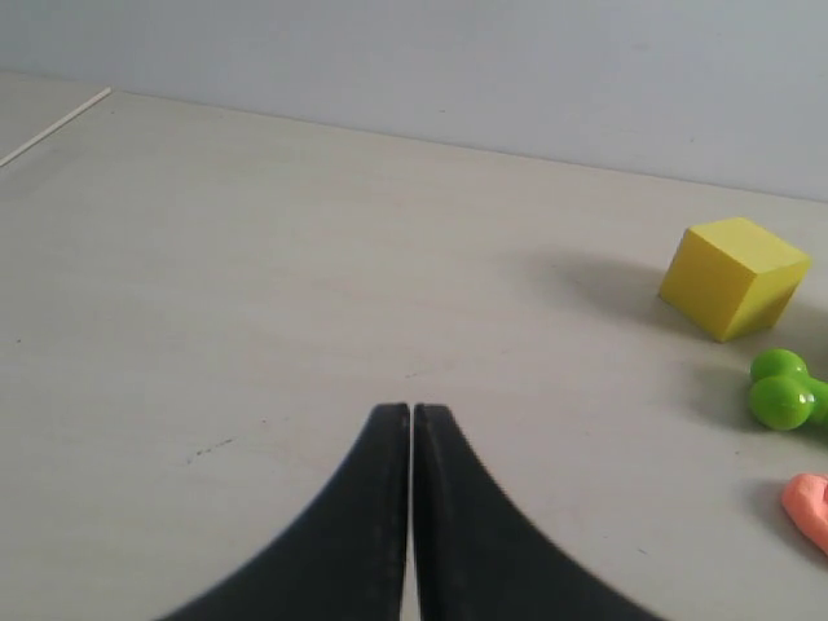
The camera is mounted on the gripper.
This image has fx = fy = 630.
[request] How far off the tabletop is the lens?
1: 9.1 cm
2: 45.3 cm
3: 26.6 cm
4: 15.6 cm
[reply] 3: 26.6 cm
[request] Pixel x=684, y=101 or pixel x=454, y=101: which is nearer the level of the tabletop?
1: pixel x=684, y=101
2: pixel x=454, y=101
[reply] 2: pixel x=454, y=101
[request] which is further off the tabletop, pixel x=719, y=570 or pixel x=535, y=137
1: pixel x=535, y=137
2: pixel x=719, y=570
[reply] 1: pixel x=535, y=137
